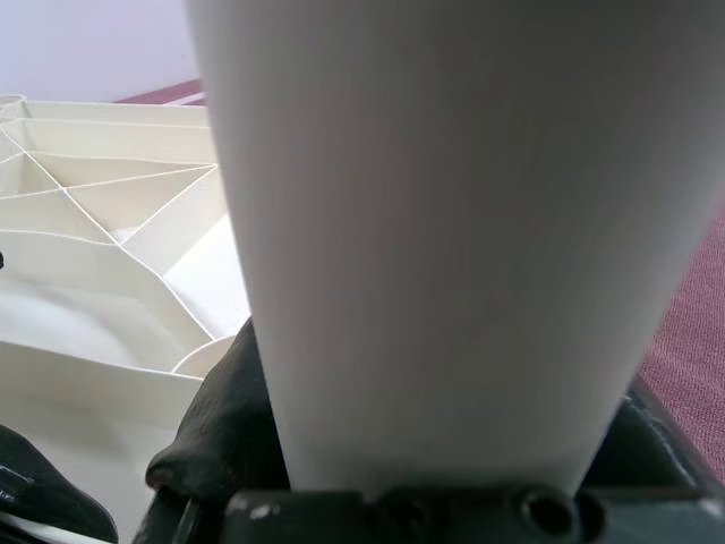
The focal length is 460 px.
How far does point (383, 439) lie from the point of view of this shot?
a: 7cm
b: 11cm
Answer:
a
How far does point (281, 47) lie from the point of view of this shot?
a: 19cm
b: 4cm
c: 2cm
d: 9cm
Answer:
b
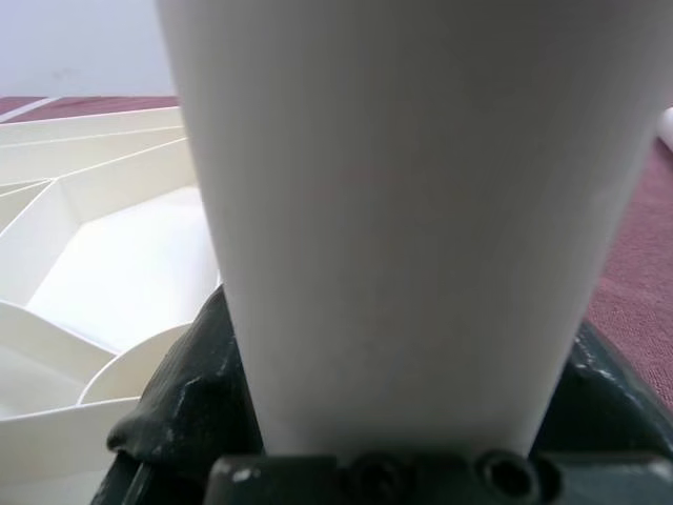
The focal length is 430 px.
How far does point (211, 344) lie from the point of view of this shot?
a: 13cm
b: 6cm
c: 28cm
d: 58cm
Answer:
b
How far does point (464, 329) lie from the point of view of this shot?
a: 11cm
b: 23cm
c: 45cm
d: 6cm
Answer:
d
